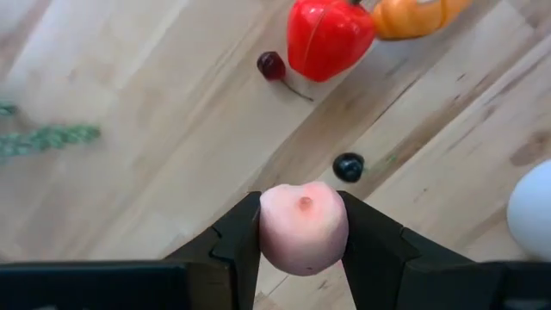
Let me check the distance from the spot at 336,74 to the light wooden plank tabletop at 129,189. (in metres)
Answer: 0.212 metres
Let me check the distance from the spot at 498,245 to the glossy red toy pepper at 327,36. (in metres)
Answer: 0.238 metres
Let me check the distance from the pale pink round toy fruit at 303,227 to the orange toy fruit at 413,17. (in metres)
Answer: 0.176 metres
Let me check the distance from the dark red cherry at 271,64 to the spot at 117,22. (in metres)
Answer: 0.134 metres
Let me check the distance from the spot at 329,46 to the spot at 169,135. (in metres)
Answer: 0.155 metres
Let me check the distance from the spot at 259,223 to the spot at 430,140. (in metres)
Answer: 0.196 metres
